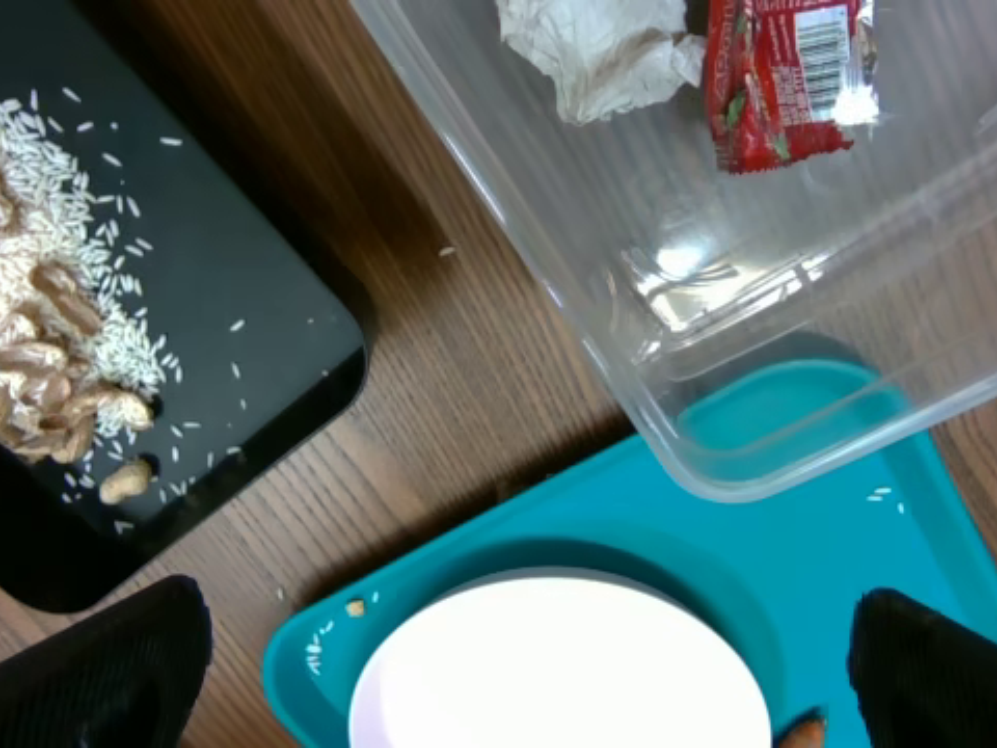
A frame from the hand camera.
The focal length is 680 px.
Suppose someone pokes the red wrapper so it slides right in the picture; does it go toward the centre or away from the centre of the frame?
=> away from the centre
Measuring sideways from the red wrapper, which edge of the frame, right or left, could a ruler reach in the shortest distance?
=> right
